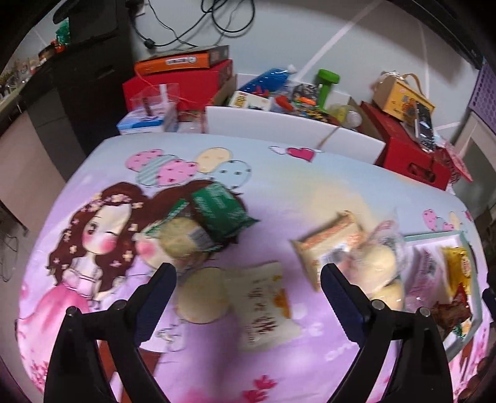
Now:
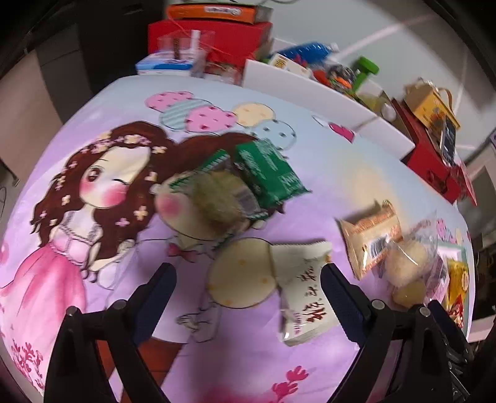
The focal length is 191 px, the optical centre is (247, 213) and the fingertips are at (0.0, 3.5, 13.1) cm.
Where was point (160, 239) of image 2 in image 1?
[142, 274]
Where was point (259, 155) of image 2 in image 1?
[210, 198]
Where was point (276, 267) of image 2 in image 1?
[227, 289]
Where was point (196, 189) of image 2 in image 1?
[161, 234]
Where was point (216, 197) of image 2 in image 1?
[175, 239]
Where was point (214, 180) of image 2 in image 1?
[174, 225]
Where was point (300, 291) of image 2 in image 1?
[248, 307]
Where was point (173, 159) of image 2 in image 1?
[148, 211]
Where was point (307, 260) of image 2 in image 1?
[256, 281]
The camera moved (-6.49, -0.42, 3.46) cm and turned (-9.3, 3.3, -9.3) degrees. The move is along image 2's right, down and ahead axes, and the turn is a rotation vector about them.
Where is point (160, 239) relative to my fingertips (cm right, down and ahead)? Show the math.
Match in image 1: (142, 274)
Lens distortion: too large to triangulate
Depth ~ 15.5 cm
Right of the camera ~ -7.7 cm
Down from the camera ~ 2.3 cm
From the fingertips = (right, down, depth) - fingertips = (-7.7, 2.3, 15.5) - (0.0, 3.5, 13.1) = (-7.7, -1.2, 2.4) cm
Would closing now pinch that exact spot? no
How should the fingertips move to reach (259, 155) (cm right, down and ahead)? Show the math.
Match in image 1: (210, 198)
Lens distortion: small
Corrected for the turn = (210, 198) rotated by (9.3, -3.3, 9.3) degrees = (203, 159)
Parallax in x = 203 - 259 = -56 px
Pixels from centre = 203 - 247 = -44 px
Depth = (focal length * move right - pixels from centre * move ahead) / parallax = (191 * (-6.49) - (-44) * 3.46) / (-56) = (-1239.59 - (-152.24)) / (-56) = -1087.35 / (-56) = 19.4 cm
Right of the camera ~ 1.2 cm
Down from the camera ~ -6.2 cm
From the fingertips = (right, down, depth) - fingertips = (1.2, -6.2, 19.4) - (0.0, 3.5, 13.1) = (1.2, -9.7, 6.3) cm
Would closing now pinch that exact spot? no
